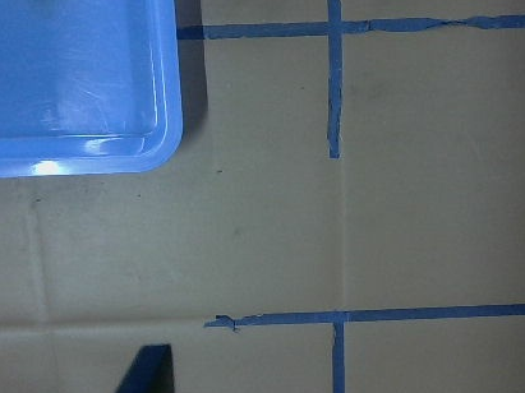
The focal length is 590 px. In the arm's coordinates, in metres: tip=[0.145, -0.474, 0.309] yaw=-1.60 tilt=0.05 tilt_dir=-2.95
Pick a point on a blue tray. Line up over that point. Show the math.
Blue tray: at (38, 70)
Going straight down, the gripper lands at: (318, 158)
Gap right in the image ≈ -0.213 m
Gap up in the image ≈ 0.074 m
Image right, in the arm's axes = (cos(yaw), sin(yaw)) = (cos(-1.60), sin(-1.60)) = (-0.029, -1.000)
Image up, in the arm's axes = (-sin(yaw), cos(yaw)) = (1.000, -0.029)
Move = gap right · image right + gap up · image up = -0.213 · (-0.029, -1.000) + 0.074 · (1.000, -0.029) = (0.080, 0.211) m
New position = tip + move = (0.145, -0.474) + (0.080, 0.211) = (0.225, -0.263) m
Distance to move = √(0.080² + 0.211²) = 0.226 m
Already lined up (within 0.02 m)? 0.226 ≥ 0.02, so no
